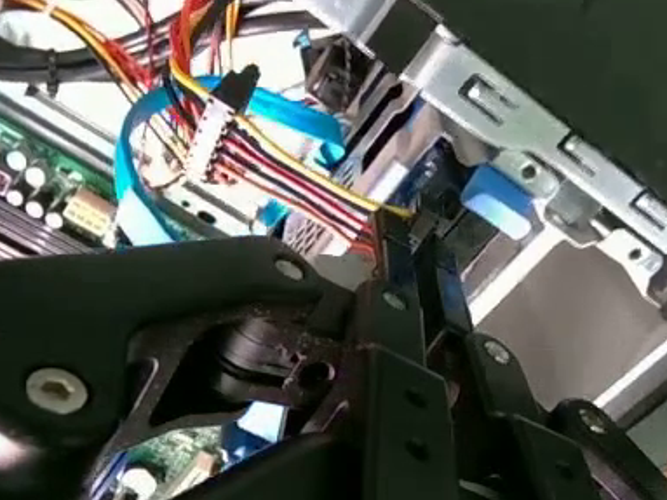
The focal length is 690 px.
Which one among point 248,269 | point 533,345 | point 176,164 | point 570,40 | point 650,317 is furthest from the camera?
point 176,164

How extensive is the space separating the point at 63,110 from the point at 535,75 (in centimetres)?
23.9

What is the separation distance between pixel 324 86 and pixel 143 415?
0.652ft

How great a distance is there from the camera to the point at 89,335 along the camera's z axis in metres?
0.08

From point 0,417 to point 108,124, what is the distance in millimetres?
266

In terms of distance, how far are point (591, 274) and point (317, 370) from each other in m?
0.16

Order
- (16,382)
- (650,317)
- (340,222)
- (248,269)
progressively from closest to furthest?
(16,382) < (248,269) < (340,222) < (650,317)

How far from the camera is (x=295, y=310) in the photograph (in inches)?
4.31

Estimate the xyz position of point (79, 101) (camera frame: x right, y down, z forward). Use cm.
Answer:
(-11.0, -6.4, 30.7)

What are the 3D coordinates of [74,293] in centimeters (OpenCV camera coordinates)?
(-3.1, 0.5, 8.4)

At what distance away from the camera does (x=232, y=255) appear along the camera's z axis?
109 millimetres

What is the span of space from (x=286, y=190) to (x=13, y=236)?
21.2cm

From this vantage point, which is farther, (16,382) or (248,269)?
(248,269)

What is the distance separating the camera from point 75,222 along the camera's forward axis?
12.28 inches

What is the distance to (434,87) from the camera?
0.14 m

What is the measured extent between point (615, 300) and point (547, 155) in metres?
0.10

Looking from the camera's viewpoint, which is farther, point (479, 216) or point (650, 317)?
point (650, 317)

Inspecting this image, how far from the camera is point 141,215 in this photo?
0.433 feet

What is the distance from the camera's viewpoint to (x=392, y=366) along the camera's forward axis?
0.10 m

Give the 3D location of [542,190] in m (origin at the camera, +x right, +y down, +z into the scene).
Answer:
(0.048, -0.013, 0.158)

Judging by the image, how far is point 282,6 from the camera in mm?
227

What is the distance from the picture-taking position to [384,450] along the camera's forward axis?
7.9cm

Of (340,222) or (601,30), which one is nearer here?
(601,30)
